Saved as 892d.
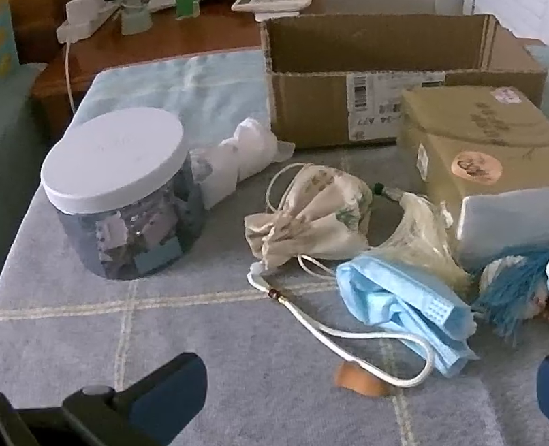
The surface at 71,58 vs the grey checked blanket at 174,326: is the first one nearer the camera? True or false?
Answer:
False
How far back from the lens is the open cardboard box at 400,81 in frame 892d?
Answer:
About 35.8 centimeters from the camera.
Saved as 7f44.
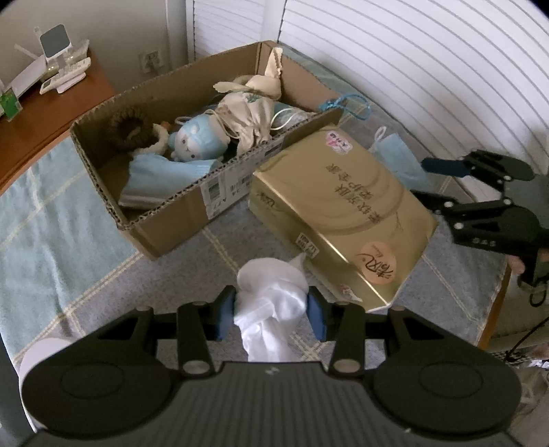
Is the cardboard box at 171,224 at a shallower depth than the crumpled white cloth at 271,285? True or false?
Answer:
False
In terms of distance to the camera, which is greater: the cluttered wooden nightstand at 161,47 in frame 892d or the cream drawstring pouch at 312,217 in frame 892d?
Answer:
The farther one is the cluttered wooden nightstand.
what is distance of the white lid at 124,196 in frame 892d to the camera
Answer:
That's 28.2 centimeters.
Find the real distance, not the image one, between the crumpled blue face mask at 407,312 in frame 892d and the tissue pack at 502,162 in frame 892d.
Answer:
Best guess: 10.8 centimeters.
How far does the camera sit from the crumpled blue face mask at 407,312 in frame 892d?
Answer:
Somewhere near 24.3 centimeters.
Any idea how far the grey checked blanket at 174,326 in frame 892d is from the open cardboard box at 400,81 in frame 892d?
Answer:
Just about 23.2 centimeters.
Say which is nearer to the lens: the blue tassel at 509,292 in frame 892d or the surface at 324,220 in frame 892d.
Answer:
The blue tassel at 509,292 in frame 892d, by the look of it.
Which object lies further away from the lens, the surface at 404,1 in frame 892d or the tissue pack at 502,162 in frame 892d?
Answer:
The surface at 404,1 in frame 892d sits farther back.
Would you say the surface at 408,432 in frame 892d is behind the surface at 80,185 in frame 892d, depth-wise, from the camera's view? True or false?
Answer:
False
